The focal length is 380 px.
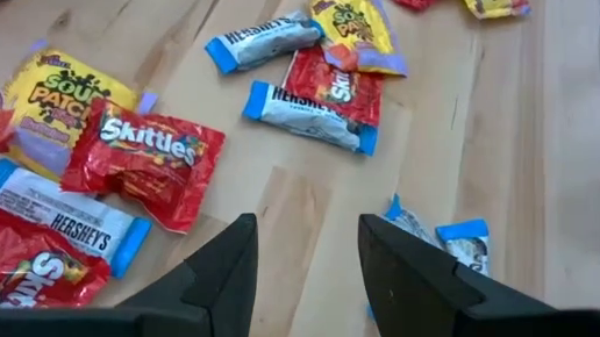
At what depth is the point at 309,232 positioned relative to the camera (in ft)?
0.79

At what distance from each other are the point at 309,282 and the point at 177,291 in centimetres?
17.7

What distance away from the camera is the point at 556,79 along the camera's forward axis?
1.197 ft

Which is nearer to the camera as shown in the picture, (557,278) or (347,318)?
(347,318)

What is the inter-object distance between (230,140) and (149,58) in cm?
8.1

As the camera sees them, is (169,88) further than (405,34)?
No

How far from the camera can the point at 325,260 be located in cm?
23.8

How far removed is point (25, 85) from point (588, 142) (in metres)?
0.43

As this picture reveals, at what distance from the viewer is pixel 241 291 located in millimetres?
78

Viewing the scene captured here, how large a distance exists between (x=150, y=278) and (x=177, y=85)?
0.13 metres

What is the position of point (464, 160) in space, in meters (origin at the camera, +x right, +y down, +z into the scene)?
(0.126, -0.006, 0.298)

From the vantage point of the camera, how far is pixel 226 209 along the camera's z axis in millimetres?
231

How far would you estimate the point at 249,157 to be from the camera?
0.25 metres

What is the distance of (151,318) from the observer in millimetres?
37

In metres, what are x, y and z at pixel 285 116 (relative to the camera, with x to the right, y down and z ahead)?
(-0.010, -0.035, 0.253)

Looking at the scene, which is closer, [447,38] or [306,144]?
[306,144]

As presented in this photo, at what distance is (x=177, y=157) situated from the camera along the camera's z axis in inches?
8.73

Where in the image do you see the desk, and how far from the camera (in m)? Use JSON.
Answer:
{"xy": [284, 213], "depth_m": 0.241}
